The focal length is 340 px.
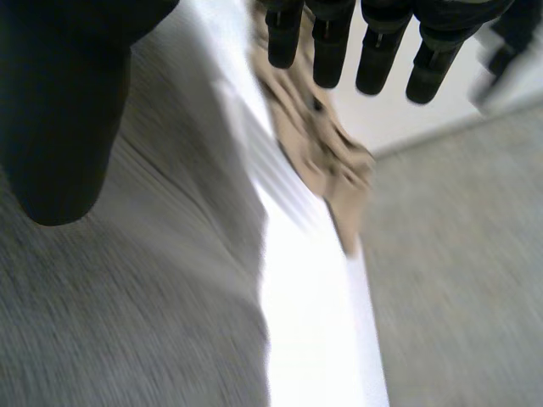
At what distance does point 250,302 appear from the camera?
272 millimetres

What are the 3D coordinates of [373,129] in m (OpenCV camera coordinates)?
(0.267, -0.182, 0.849)

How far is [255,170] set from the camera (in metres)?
0.365

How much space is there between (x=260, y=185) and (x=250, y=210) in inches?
1.79

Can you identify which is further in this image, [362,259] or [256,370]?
[362,259]

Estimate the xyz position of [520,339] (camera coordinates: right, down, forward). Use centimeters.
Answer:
(41.4, 22.9, 54.4)

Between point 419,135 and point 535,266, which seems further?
point 419,135

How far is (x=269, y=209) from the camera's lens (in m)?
0.364

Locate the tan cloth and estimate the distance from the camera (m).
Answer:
(318, 140), 0.515 m

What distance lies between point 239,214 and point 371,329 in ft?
1.469

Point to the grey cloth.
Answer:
(128, 322)

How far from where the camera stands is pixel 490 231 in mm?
659

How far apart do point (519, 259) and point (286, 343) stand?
536 millimetres

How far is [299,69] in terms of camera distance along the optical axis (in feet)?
1.598

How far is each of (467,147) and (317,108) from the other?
0.495m

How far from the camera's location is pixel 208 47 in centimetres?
35.3

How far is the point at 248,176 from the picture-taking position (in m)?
0.344

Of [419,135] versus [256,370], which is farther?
[419,135]

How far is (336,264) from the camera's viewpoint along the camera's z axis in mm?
527
